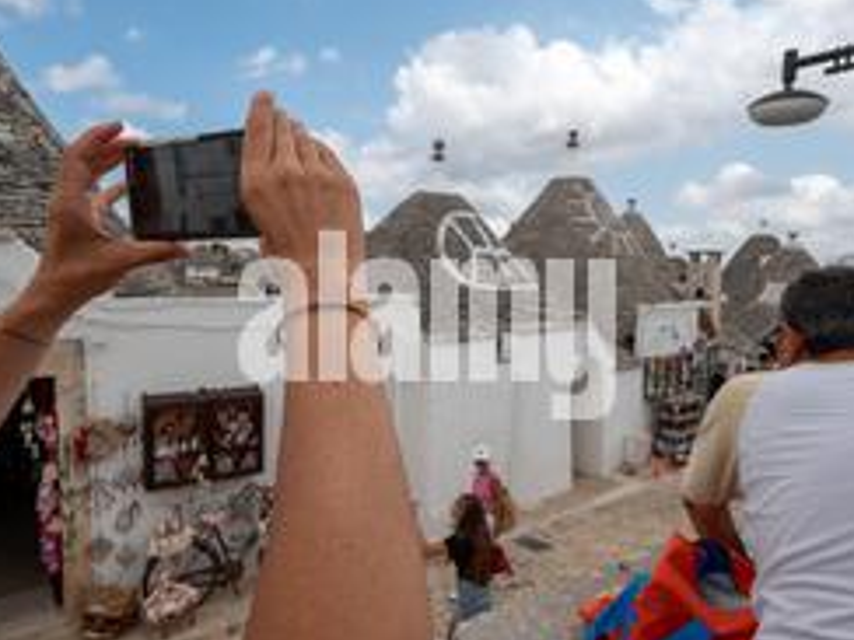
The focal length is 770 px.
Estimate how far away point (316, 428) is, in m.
0.536
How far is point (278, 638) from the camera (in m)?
0.487
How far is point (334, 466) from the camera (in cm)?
52.6
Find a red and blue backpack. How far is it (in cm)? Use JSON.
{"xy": [687, 631], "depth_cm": 111.5}
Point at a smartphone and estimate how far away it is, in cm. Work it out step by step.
Pixel: (187, 190)
Endpoints: (131, 190), (236, 190)
Size in the image = 236 − 131 = 105 px
Physical size ≈ 11.5 cm
Distance = focal length × physical size ÷ size in the image = 770 × 11.5 ÷ 105 = 84.3 cm
